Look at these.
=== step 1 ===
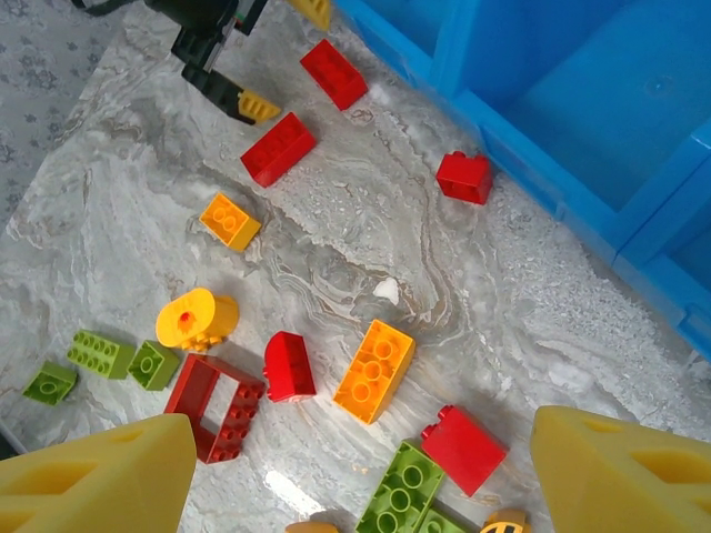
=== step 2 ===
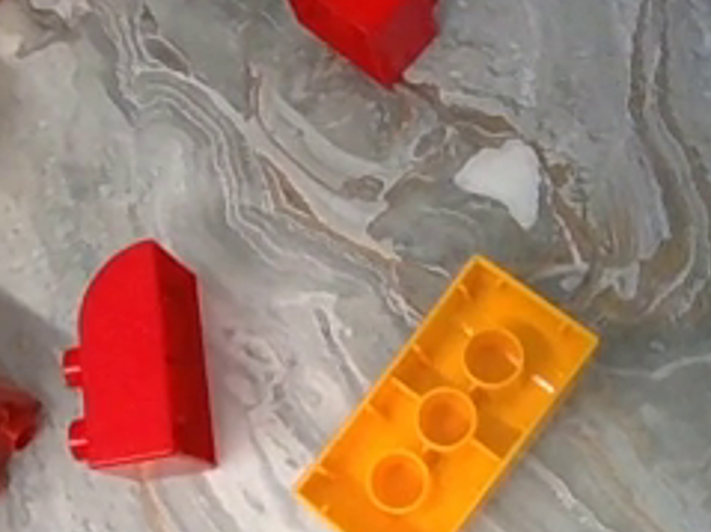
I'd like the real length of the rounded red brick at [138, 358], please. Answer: 0.049 m
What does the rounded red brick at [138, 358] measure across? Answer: 0.033 m
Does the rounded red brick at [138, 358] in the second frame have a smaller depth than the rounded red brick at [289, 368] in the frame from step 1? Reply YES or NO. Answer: YES
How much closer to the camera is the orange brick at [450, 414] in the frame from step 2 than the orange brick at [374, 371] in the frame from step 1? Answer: 0.053 m
